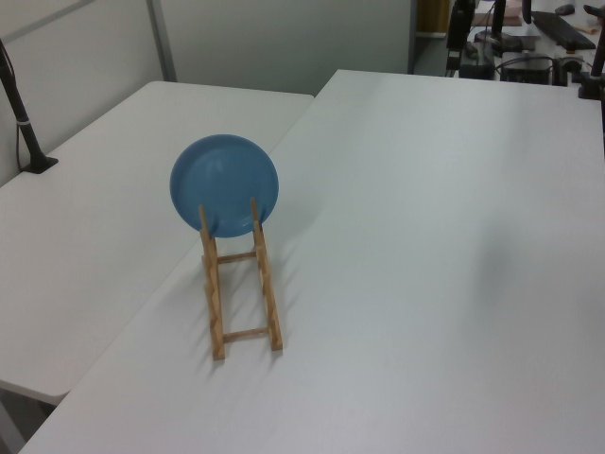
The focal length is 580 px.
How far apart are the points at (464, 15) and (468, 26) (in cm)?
4.3
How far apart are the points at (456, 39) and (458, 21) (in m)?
0.135
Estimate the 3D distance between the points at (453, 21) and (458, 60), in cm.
7.6
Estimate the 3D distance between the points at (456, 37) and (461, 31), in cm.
12.8
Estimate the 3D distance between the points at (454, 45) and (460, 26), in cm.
3.2
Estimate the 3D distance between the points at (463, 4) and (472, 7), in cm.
5.0
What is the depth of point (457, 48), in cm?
94.0
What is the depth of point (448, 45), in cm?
94.1
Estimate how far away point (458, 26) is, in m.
0.922
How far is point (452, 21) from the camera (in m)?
0.919
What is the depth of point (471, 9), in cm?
95.0
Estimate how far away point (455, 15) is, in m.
0.914
